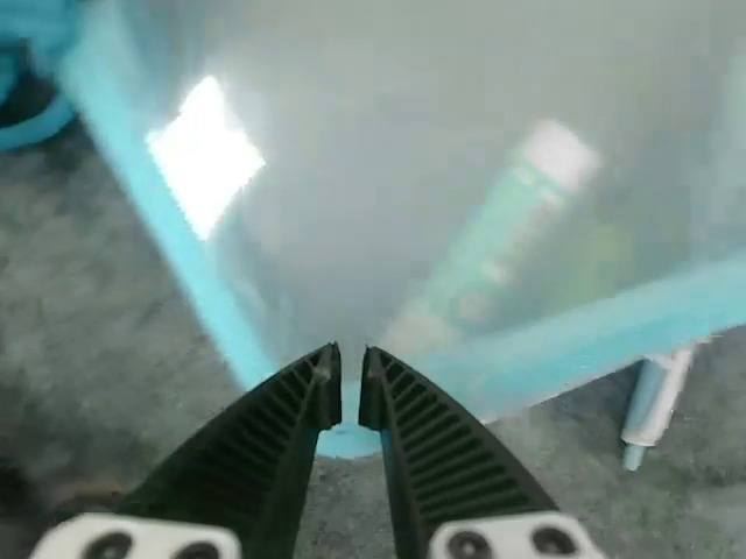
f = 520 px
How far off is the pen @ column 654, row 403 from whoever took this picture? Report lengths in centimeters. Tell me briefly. The depth is 17.7 cm.
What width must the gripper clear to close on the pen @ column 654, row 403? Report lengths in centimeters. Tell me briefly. Around 1.4 cm across.
